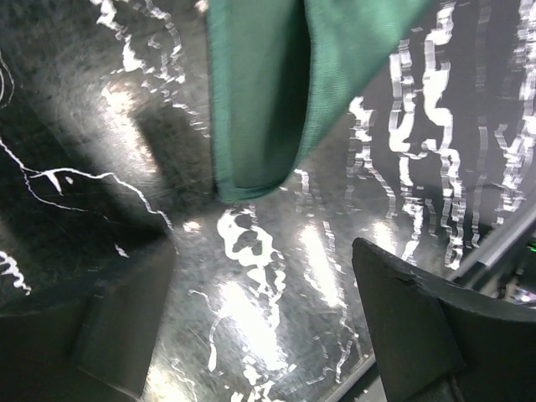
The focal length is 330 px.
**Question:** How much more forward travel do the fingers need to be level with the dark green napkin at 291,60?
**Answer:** 73 mm

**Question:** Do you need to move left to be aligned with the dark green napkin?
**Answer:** no

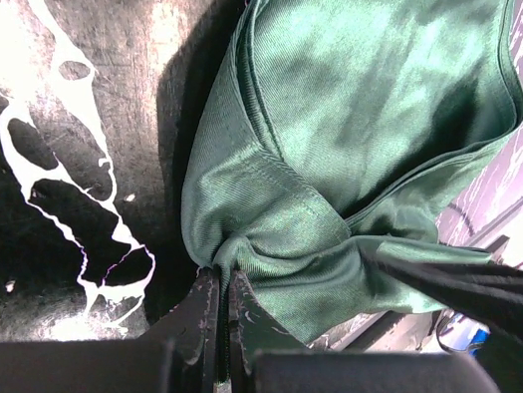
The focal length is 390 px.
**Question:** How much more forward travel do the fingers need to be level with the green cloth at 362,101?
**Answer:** 74 mm

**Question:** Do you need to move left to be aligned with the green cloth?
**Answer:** no

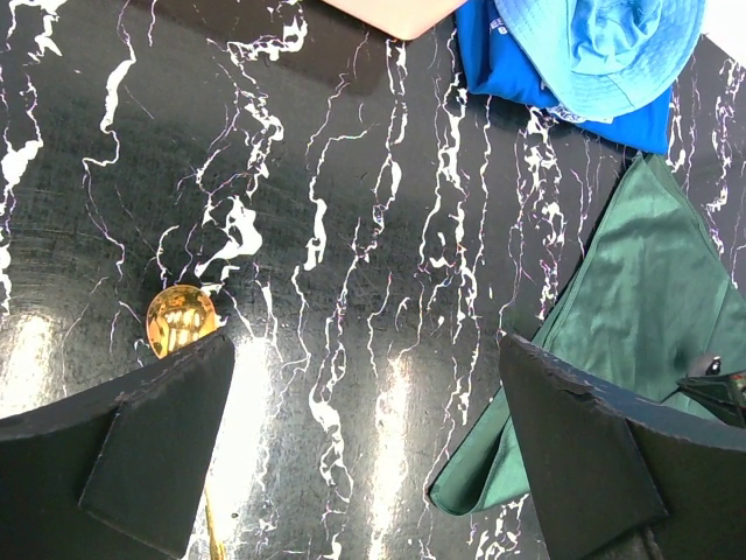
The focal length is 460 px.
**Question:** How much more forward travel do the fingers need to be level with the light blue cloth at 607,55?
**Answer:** 374 mm

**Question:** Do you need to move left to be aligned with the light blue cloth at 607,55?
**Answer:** no

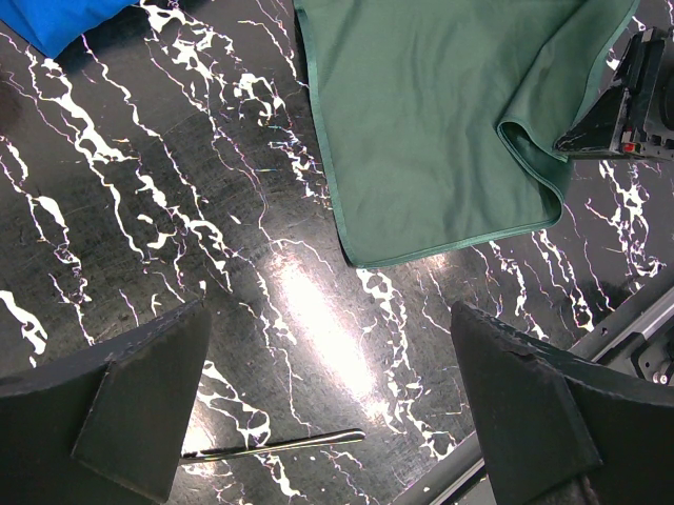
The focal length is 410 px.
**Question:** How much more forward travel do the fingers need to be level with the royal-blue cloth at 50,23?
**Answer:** 219 mm

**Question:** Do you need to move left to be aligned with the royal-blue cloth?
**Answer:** yes

